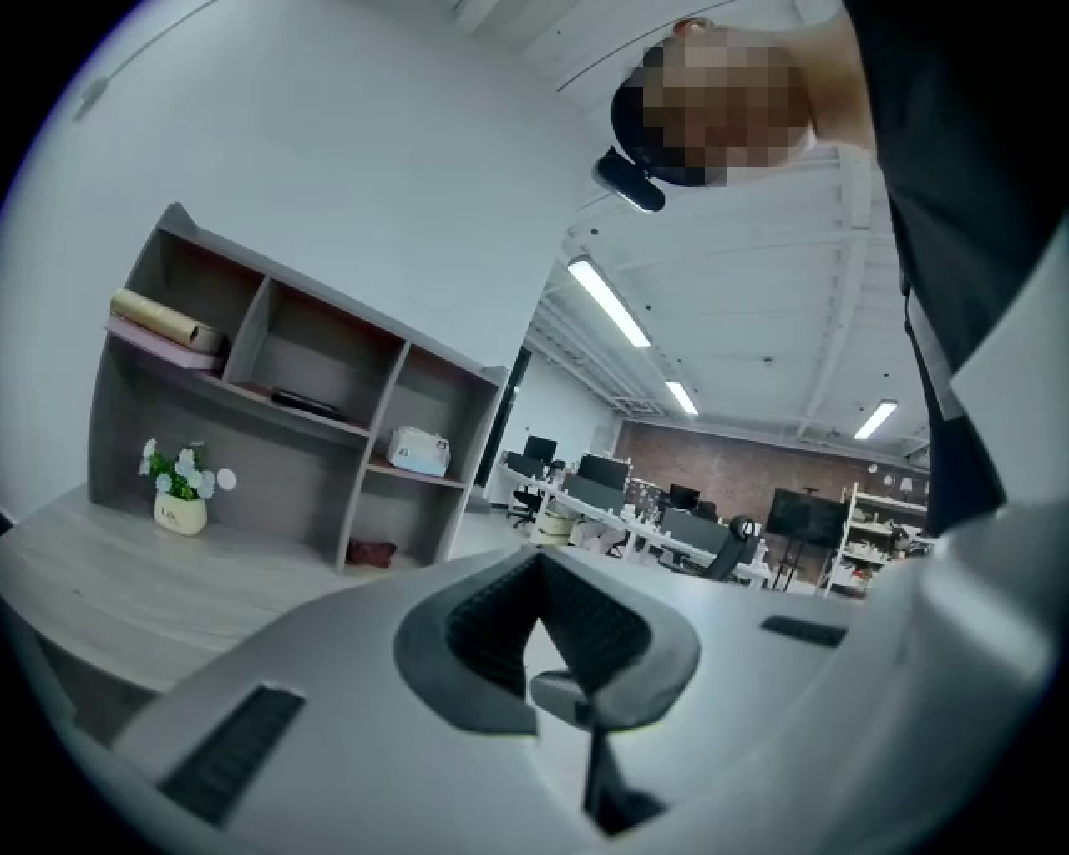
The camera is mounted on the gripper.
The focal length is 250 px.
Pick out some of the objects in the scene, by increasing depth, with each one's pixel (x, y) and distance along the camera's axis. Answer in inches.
- white tissue box: [415, 450], 22.0 in
- black office chair: [742, 528], 51.1 in
- ceiling light: [583, 269], 64.6 in
- black computer monitor: [612, 473], 106.8 in
- black office chair: [705, 510], 108.4 in
- black office chair: [530, 501], 144.4 in
- black computer monitor: [543, 450], 146.0 in
- black computer monitor: [683, 498], 166.7 in

